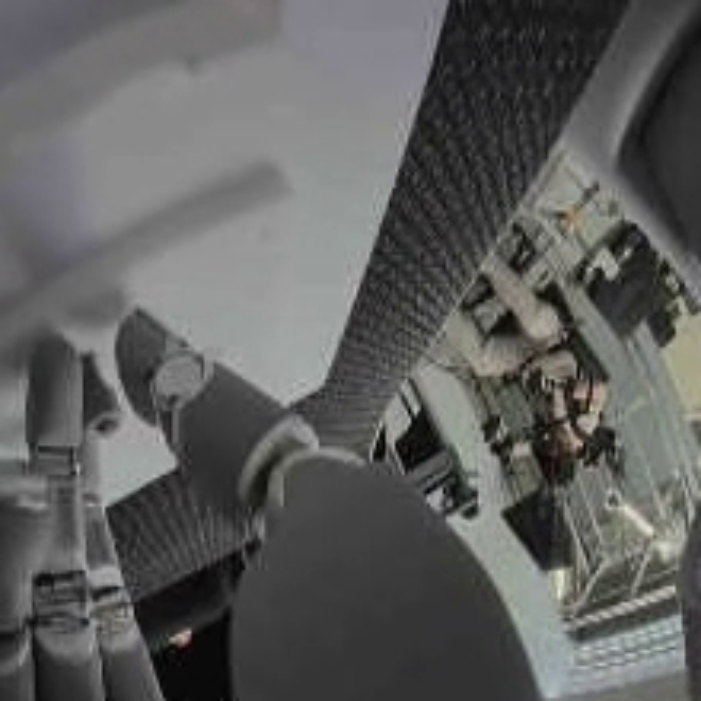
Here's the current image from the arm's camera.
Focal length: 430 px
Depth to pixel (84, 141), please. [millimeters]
Estimated at 76 millimeters.
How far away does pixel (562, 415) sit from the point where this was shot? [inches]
Roughly 106.8 inches.
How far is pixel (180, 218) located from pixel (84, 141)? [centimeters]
Approximately 3.4 centimeters.
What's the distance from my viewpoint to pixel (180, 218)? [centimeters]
Depth: 10.8 centimeters.
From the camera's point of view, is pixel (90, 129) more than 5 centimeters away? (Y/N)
Y
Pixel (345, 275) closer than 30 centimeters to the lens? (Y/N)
Y
